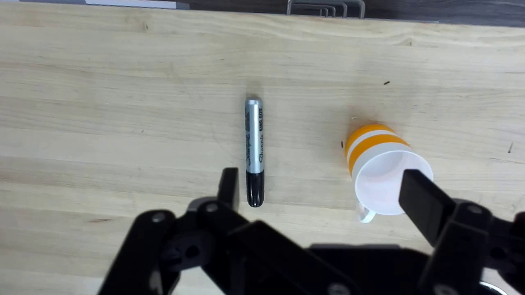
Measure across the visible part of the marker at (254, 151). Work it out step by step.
Actual size ≈ 14.1 cm
Edge pixels: (253, 96), (255, 207)
Size in the image = sqrt((255 - 253)^2 + (207 - 96)^2) = 111 px
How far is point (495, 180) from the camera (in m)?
0.372
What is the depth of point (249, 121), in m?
0.344
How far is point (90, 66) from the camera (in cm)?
35.2
